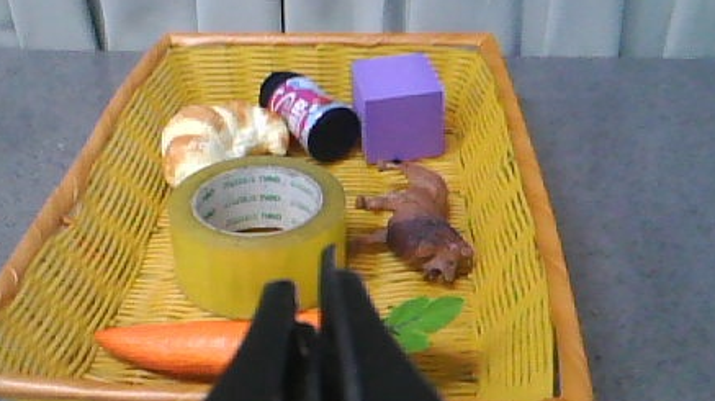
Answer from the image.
After a 90-degree counterclockwise rotation of the image, is the tape positioned below or above the brown toy animal?
below
If the brown toy animal were slid right in the camera's view with the gripper held still, would the two get closer?
no
If someone accidentally deleted half the image and the orange carrot vanished, which half went, right or left?
left
